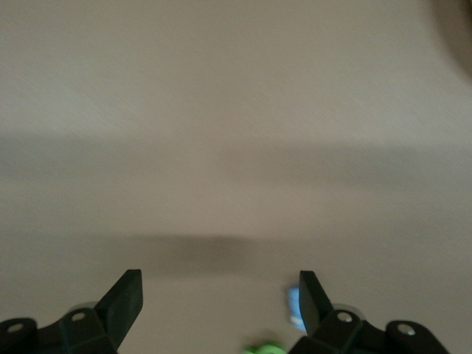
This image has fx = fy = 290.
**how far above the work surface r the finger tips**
I'd estimate 0.059 m.

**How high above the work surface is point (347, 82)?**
Its height is 0.000 m.

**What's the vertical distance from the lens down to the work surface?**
It's 0.213 m up.

